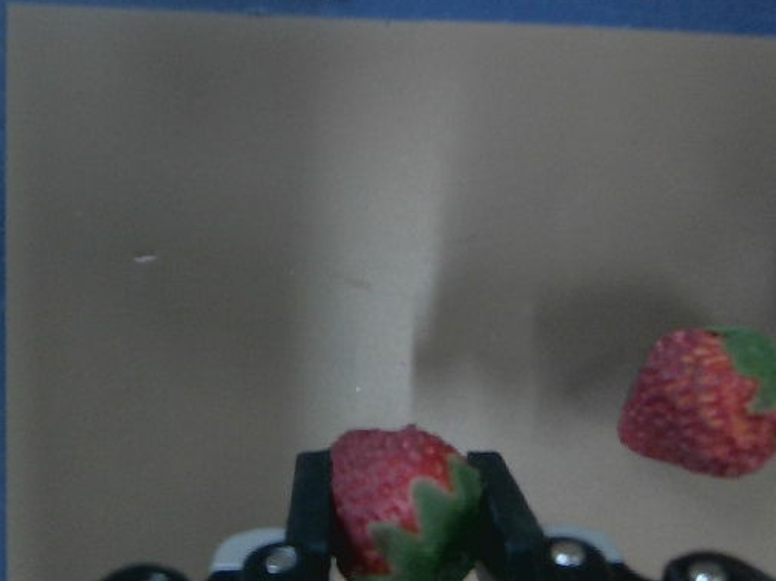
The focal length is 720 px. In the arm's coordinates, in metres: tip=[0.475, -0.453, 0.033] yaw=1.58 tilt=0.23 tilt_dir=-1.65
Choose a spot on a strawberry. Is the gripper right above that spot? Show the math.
Strawberry: at (716, 399)
Going straight down, the gripper lands at: (400, 497)
Offset right in the picture ~ 0.064 m
Offset up in the picture ~ 0.024 m
Picture right, in the arm's axes = (cos(yaw), sin(yaw)) = (cos(1.58), sin(1.58)) = (-0.009, 1.000)
Picture up, in the arm's axes = (-sin(yaw), cos(yaw)) = (-1.000, -0.009)
Move = offset right * picture right + offset up * picture up = 0.064 * (-0.009, 1.000) + 0.024 * (-1.000, -0.009) = (-0.025, 0.064) m
New position = tip + move = (0.475, -0.453) + (-0.025, 0.064) = (0.450, -0.389) m
Length of the move = sqrt((-0.025)**2 + 0.064**2) = 0.069 m
Lined up (within 0.02 m)? 0.069 >= 0.02, so no
